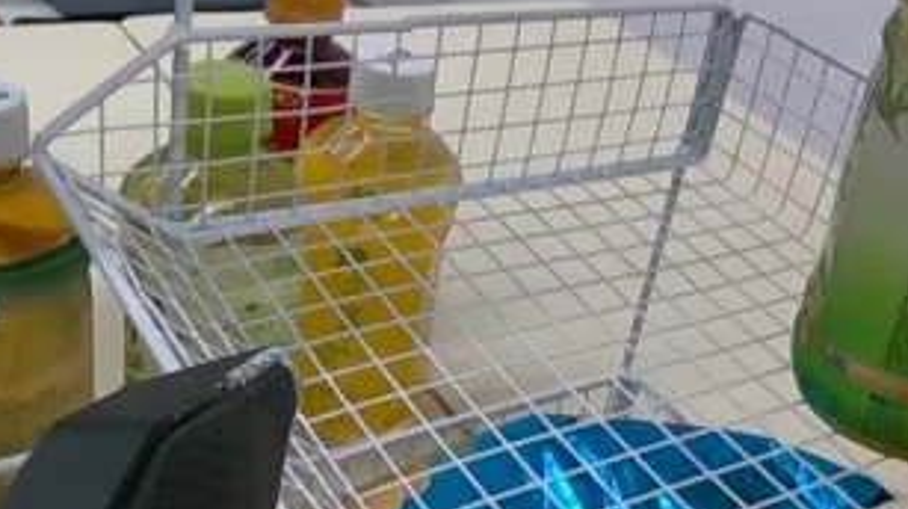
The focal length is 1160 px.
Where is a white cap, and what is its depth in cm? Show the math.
Position in the image: (394, 81)
Endpoints: (389, 118), (399, 35)
Size in pixels = sqrt((399 - 389)**2 + (118 - 35)**2) = 84 px
Actual size ~ 2.9 cm
Depth = focal length * actual size / size in pixels = 1160 * 2.9 / 84 = 40.0 cm
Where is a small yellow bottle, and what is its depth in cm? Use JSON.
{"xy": [374, 264], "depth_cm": 41.0}
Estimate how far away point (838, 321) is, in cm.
26.4
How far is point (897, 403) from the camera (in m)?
0.264
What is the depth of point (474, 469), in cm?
30.8
